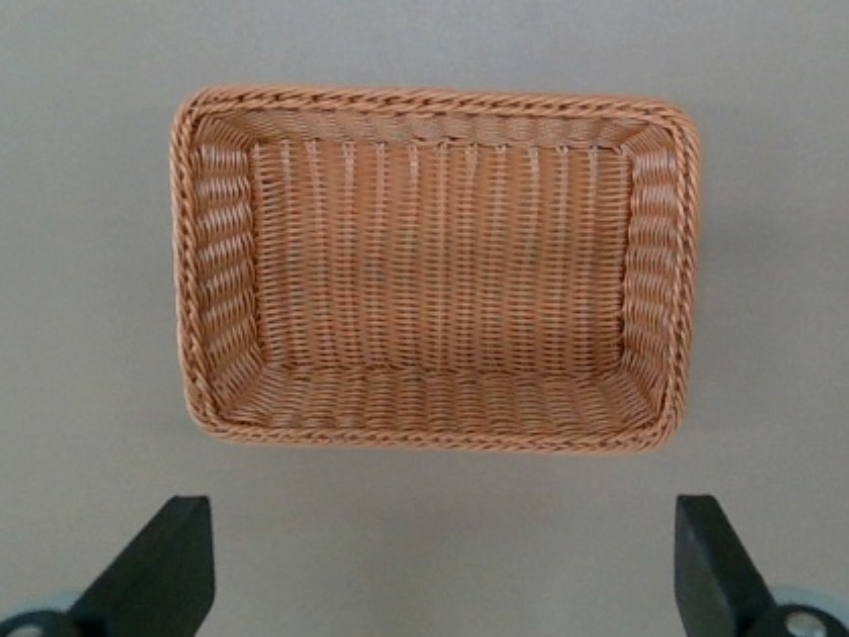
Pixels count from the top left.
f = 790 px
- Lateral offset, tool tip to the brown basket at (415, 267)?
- Left 0.049 meters
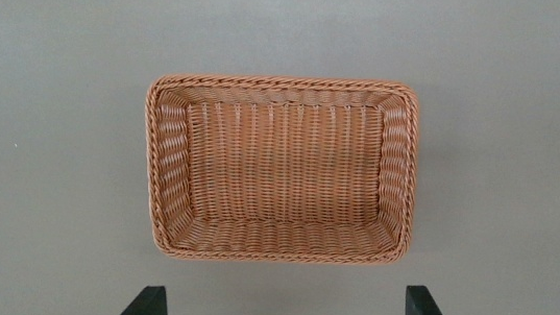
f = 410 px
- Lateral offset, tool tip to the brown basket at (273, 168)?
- Left 0.046 meters
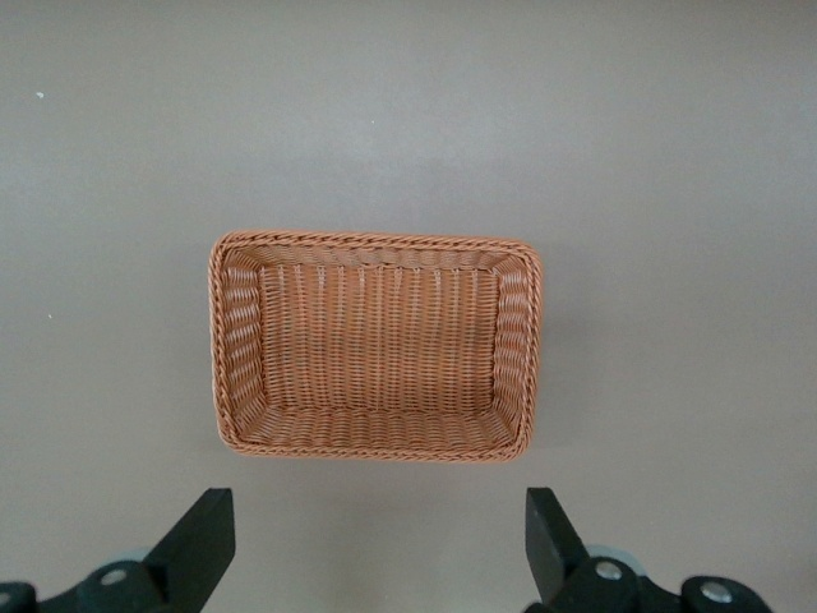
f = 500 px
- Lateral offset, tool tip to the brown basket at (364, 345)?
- Left 0.046 meters
